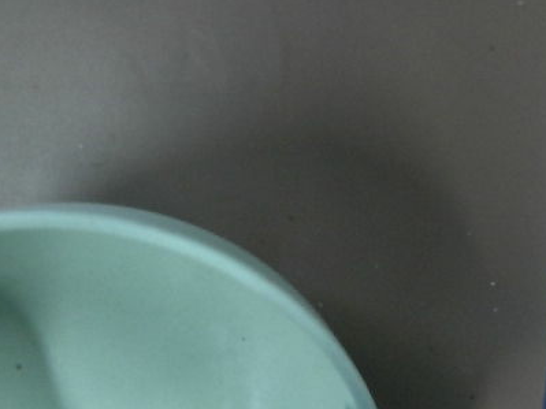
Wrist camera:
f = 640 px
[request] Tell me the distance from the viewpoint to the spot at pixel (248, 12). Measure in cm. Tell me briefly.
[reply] I'd estimate 16.2 cm.
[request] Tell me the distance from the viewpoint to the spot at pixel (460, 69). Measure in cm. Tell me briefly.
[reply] I'd estimate 15.8 cm.
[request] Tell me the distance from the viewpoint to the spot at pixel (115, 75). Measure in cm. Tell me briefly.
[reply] I'd estimate 17.0 cm.
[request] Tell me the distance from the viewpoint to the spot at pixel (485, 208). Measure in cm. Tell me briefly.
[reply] I'd estimate 16.6 cm.
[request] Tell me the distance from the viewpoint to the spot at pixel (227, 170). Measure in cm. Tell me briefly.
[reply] I'd estimate 17.3 cm.
